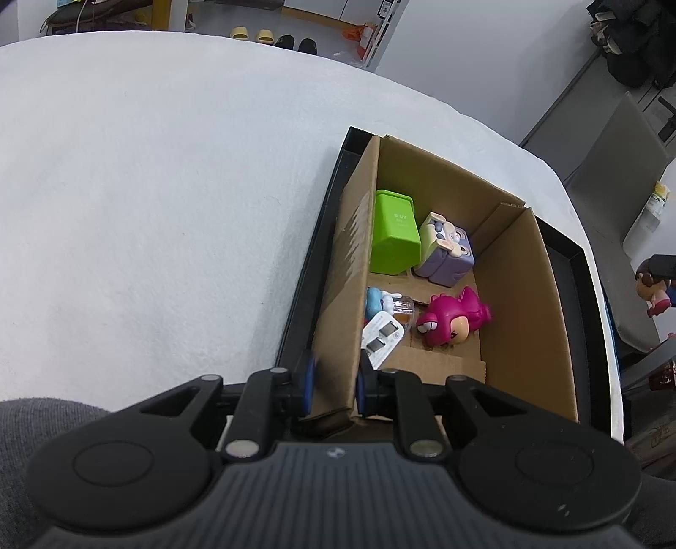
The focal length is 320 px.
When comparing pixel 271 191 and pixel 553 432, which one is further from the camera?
pixel 271 191

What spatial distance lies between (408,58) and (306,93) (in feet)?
3.733

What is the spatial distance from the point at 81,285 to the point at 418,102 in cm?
57.9

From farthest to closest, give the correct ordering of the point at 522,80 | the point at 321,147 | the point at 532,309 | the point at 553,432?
the point at 522,80, the point at 321,147, the point at 532,309, the point at 553,432

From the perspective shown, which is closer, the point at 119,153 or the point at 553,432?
the point at 553,432

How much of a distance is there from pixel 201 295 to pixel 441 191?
203 mm

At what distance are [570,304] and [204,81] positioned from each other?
609 millimetres

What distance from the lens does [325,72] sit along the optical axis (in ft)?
1.484

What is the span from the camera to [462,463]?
0.052 meters

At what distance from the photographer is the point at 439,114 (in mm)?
503

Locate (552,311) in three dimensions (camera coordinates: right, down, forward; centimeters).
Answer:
(15.0, 1.9, 17.6)

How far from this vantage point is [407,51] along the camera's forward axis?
1.122 meters

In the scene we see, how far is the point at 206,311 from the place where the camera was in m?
0.207

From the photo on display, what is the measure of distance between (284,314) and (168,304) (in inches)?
3.34

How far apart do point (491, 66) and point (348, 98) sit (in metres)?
1.222

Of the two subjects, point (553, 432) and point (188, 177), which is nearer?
point (553, 432)

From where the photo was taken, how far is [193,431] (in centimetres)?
6.4

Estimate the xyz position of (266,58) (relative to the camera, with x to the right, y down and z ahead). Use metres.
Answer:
(-0.113, -0.385, 0.429)

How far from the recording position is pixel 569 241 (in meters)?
0.377

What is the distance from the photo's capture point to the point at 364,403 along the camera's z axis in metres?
0.096

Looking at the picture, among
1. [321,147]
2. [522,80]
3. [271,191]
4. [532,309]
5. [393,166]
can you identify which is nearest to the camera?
[532,309]

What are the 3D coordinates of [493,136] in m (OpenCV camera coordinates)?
(0.333, -0.305, 0.542)

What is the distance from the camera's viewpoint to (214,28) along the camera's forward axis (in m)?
1.359
